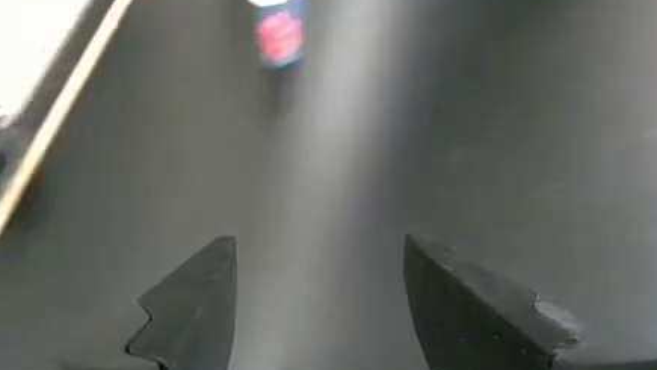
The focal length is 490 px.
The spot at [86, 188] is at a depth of 268 mm.
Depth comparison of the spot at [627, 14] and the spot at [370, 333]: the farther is the spot at [627, 14].
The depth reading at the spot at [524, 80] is 321 mm.
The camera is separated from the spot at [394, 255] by 261 mm.
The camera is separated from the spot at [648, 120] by 312 mm.
